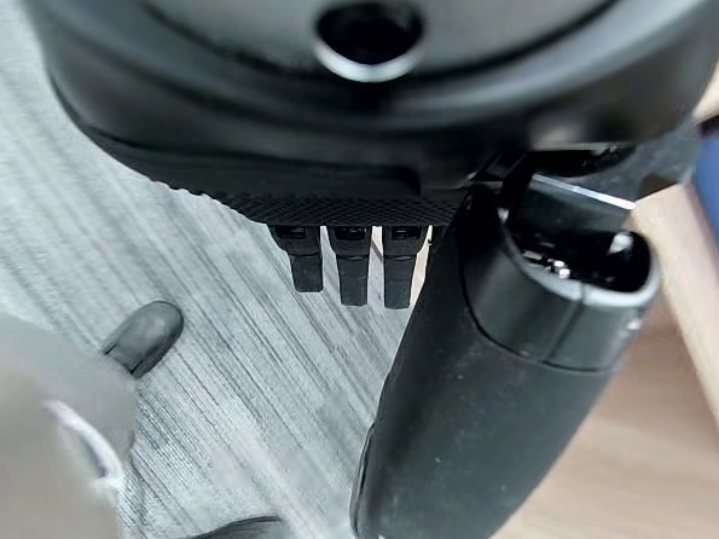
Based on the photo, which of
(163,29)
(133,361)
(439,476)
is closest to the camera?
(163,29)

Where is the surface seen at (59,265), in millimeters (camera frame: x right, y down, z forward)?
(-405, -4, 531)

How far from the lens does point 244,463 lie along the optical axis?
58.4cm

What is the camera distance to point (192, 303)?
1.919ft

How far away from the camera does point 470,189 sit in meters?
0.06

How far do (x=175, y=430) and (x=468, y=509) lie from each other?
1.965 feet

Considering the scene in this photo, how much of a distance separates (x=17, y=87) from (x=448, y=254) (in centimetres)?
72.1

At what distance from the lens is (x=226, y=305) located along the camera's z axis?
0.60 meters

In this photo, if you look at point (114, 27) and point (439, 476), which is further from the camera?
point (439, 476)

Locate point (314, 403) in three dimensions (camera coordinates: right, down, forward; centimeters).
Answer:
(-7.8, 23.5, 64.1)

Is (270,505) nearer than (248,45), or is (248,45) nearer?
(248,45)

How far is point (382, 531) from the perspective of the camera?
7.7cm

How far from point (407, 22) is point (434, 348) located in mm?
45

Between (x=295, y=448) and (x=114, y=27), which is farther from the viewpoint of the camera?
(x=295, y=448)

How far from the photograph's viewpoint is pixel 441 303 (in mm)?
60

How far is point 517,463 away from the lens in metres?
0.06

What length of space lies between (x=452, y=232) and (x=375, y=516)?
6.3 centimetres

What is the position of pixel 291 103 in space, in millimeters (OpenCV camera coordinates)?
(-8, -21, 48)

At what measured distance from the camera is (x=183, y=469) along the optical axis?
55.1 centimetres

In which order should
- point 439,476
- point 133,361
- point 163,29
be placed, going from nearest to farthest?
point 163,29, point 439,476, point 133,361

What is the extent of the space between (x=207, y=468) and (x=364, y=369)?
0.962 feet

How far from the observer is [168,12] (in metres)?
0.04
